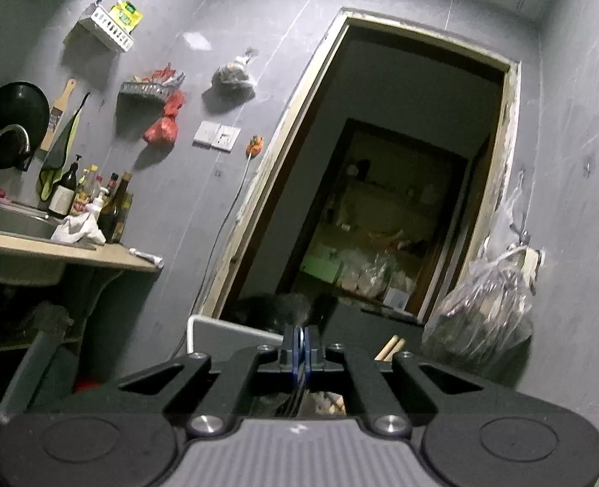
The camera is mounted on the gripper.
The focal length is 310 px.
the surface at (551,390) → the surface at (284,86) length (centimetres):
116.5
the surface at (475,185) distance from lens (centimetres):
169.2
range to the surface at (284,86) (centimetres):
103.2
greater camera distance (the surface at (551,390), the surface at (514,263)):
surface at (514,263)
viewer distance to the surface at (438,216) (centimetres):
207.5
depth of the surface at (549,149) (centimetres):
70.0
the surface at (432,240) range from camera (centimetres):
203.9
